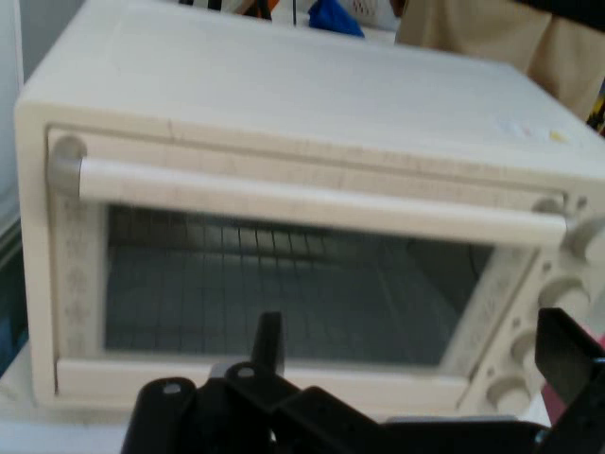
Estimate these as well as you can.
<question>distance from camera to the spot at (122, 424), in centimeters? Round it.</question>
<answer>51 centimeters</answer>
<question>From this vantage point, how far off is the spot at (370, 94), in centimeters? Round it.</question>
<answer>54 centimeters</answer>
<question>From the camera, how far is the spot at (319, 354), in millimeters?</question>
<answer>506 millimeters</answer>
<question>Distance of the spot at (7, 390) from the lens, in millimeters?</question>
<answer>520 millimeters</answer>
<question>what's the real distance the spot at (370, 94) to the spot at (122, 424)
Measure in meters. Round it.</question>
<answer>0.38 meters</answer>
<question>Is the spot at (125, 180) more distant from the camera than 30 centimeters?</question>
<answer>yes</answer>
